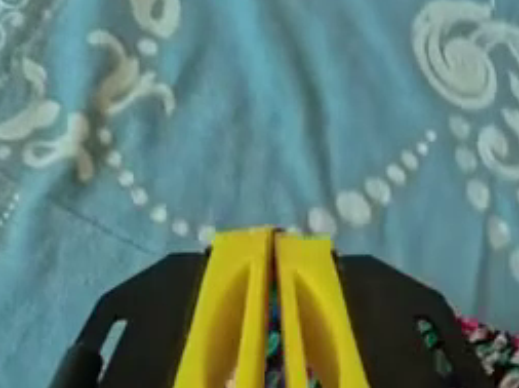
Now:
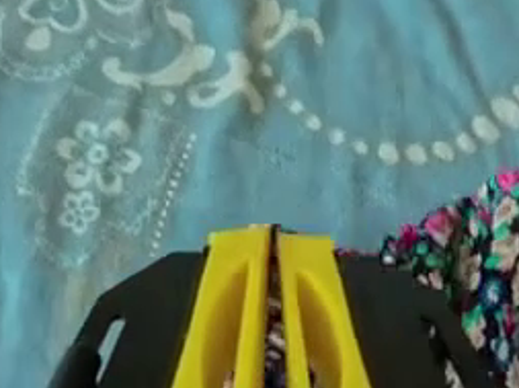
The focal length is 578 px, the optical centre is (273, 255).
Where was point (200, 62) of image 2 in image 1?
[42, 118]
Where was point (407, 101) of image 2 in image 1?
[243, 184]
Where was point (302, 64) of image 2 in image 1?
[143, 133]
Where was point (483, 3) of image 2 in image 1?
[357, 85]
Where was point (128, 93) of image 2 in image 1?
out of view
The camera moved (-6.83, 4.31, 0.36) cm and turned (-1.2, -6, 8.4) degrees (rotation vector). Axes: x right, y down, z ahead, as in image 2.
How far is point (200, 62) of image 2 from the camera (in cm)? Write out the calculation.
In image 1: (42, 118)
Lens distortion: too large to triangulate
Estimated depth ≈ 31.8 cm
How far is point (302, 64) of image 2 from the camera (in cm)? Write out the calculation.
In image 1: (143, 133)
Lens distortion: too large to triangulate
Estimated depth ≈ 32.8 cm
